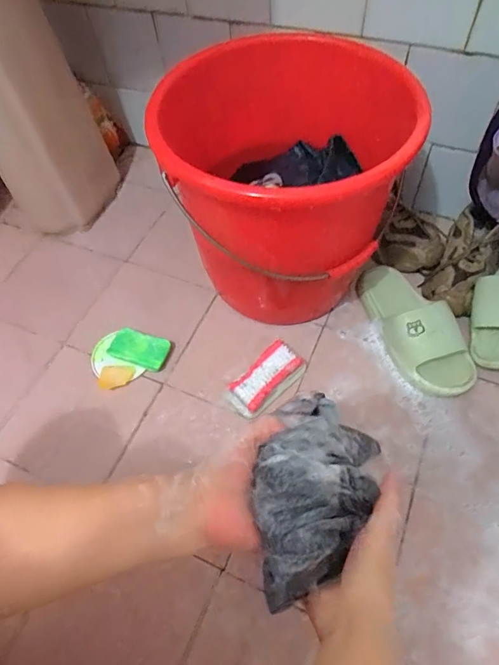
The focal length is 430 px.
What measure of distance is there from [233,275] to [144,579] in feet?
1.428

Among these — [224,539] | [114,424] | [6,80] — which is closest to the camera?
[224,539]

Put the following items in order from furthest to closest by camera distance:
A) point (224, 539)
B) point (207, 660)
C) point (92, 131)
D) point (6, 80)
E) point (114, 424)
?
1. point (92, 131)
2. point (6, 80)
3. point (114, 424)
4. point (207, 660)
5. point (224, 539)

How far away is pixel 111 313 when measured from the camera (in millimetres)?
766

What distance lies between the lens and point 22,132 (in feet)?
2.700

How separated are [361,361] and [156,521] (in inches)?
18.42

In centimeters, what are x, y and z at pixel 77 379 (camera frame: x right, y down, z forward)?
(-28.1, 7.7, 70.3)

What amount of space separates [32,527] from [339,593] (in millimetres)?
221

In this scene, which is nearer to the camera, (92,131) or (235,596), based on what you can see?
(235,596)

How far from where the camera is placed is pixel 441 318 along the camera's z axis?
648 mm

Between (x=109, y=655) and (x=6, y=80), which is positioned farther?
(x=6, y=80)

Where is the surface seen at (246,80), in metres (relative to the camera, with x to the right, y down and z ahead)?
(-0.004, -0.392, 0.668)

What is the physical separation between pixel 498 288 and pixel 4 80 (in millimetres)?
884

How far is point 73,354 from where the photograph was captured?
28.88 inches

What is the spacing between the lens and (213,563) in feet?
1.816

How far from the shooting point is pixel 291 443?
353 millimetres

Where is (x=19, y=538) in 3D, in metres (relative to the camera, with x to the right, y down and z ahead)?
(-0.149, 0.133, 0.278)

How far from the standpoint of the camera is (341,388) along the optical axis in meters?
0.679

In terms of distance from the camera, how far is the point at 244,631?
521mm

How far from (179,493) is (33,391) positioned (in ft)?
1.548

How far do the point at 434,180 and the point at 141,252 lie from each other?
1.923 feet

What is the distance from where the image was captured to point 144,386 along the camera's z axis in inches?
27.48

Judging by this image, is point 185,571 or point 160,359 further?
point 160,359
